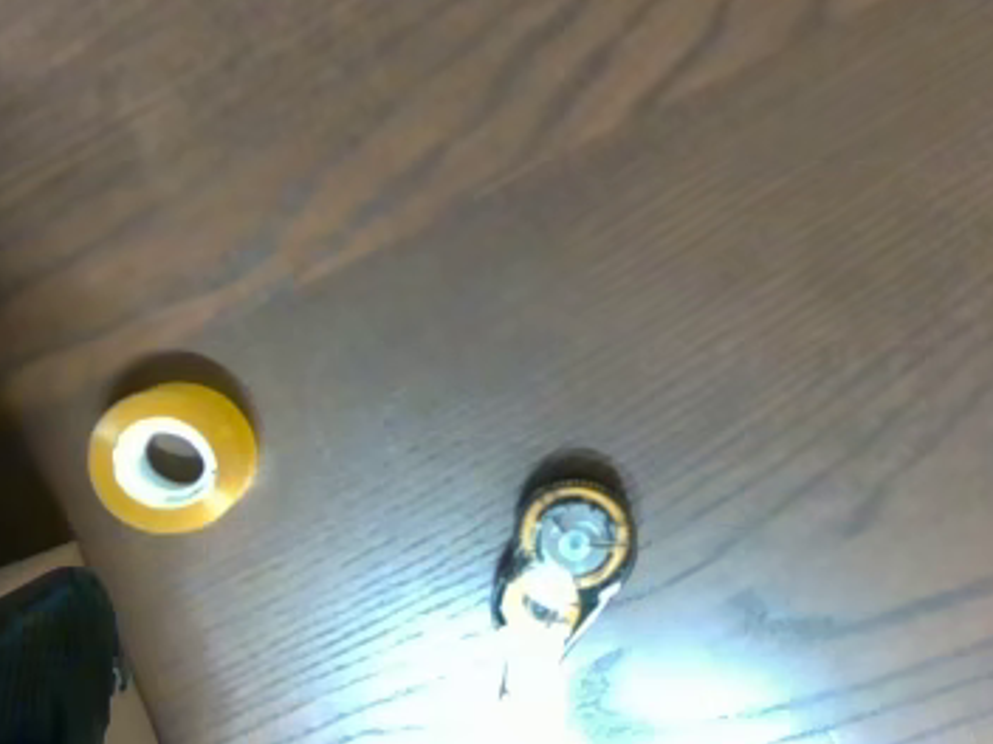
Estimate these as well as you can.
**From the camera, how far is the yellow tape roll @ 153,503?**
Around 33.5 centimetres

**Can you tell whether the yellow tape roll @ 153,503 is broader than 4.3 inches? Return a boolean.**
False

